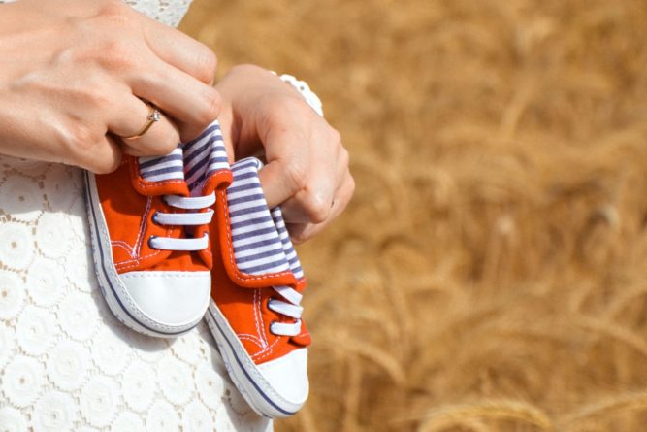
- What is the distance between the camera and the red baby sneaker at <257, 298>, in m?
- 0.690 m.
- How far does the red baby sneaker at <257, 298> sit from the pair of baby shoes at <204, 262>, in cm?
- 4.0 cm.
